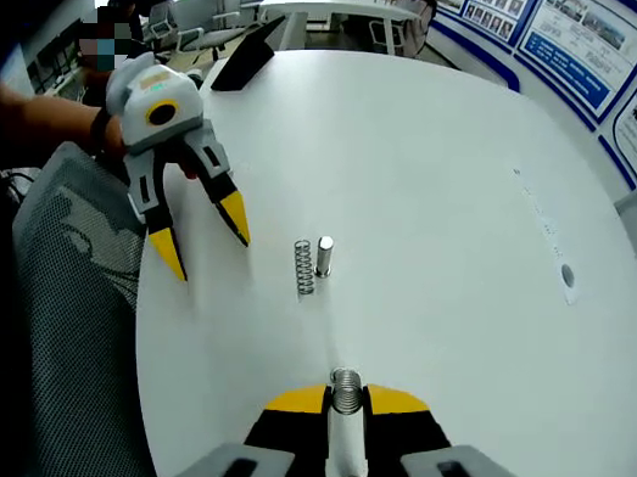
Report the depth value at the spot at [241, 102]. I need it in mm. roughly 409 millimeters
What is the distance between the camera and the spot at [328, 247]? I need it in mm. roughly 205 millimeters
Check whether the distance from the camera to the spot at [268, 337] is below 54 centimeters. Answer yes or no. yes
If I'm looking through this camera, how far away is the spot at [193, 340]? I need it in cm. roughly 21.5 centimeters
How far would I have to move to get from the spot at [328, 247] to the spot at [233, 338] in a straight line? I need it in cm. roughly 12.3 centimeters
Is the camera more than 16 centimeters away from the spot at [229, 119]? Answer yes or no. yes
